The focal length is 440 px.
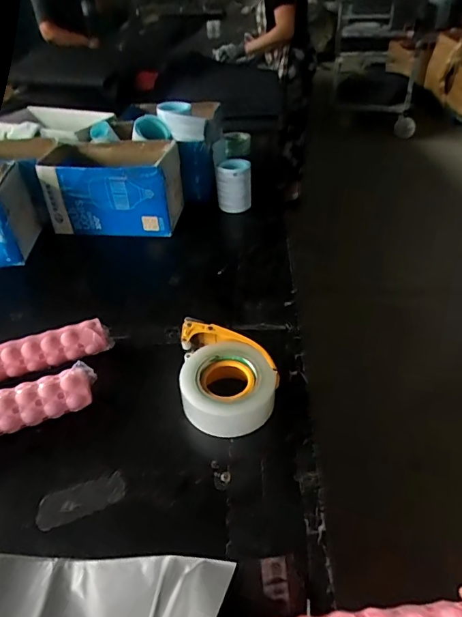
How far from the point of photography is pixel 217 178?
3.625 feet

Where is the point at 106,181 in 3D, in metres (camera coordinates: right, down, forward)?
(-0.266, -0.270, 0.950)

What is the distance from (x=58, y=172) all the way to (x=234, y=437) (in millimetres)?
694

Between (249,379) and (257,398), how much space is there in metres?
0.04

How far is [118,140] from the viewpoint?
3.554 feet

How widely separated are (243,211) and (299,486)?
76.0 centimetres

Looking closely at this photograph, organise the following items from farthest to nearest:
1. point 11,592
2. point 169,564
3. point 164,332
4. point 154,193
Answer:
point 154,193
point 164,332
point 11,592
point 169,564

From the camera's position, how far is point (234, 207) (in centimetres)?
112.4

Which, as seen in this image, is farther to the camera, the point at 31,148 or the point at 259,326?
the point at 31,148

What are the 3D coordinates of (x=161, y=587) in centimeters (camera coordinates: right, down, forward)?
(-5.9, 23.7, 37.8)

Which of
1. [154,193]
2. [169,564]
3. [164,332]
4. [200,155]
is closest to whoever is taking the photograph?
[169,564]

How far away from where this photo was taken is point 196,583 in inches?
14.36

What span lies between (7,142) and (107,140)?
283 millimetres

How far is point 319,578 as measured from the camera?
437mm

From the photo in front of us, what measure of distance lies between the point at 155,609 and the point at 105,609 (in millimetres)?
60

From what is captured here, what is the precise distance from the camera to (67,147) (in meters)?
1.08

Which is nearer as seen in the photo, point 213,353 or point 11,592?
point 11,592

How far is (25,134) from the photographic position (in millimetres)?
1147

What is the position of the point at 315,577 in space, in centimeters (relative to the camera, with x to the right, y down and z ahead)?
(8.3, 26.4, 43.6)

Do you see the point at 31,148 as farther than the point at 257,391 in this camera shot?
Yes

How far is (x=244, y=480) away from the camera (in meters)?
0.52

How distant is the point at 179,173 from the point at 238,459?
756 mm

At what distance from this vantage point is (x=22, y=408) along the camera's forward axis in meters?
0.57
